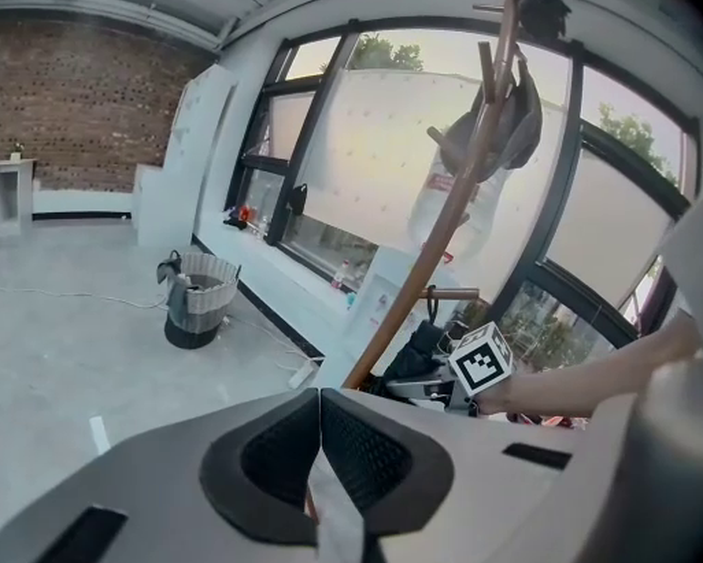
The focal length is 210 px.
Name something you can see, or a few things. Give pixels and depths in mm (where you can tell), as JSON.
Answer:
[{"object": "dark bag", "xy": [500, 123]}, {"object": "grey bin", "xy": [199, 300], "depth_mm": 748}]

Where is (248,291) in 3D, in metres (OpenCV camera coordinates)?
(-0.816, 0.075, 1.517)

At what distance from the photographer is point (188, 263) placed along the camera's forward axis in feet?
3.17

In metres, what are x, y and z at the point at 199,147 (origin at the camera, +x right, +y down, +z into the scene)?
(-1.432, -1.349, 1.490)

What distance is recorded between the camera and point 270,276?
137.1 cm

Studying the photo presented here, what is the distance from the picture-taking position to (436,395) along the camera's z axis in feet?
0.98

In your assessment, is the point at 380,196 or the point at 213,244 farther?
the point at 213,244

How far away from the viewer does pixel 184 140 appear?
1.43 meters

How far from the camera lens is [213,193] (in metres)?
1.85

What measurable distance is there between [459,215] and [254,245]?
63.13 inches

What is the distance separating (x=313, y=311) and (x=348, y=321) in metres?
0.50

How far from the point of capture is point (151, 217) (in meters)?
1.41

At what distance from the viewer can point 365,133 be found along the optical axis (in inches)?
51.09

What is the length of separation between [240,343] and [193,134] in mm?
1990

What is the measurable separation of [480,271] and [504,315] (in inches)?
11.12

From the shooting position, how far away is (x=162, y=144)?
172.9 cm

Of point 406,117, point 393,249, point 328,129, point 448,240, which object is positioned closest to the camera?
point 448,240

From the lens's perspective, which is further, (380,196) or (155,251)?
(155,251)
